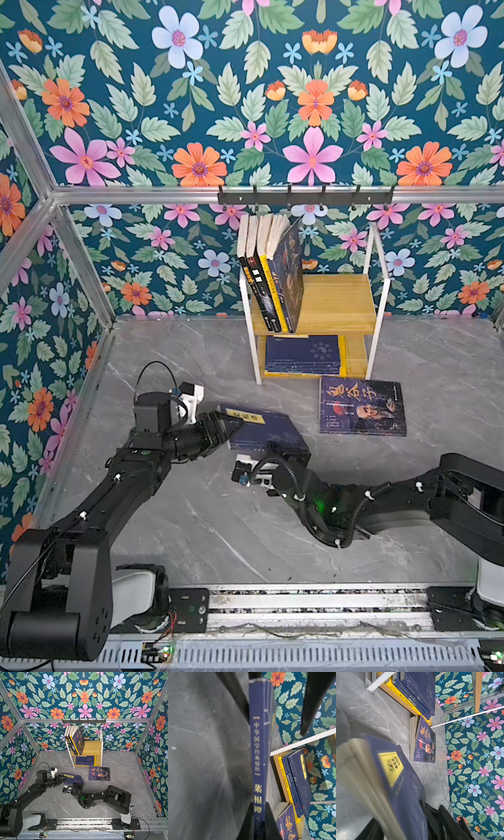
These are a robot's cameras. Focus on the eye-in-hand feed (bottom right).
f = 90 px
Of the two, the point at (498, 811) and the point at (358, 688), the farther is the point at (498, 811).
The estimated depth of the point at (452, 733) from the camera is 84.1 cm.
Checking the point at (365, 828) against the point at (472, 803), the farther from the camera turns out to be the point at (472, 803).
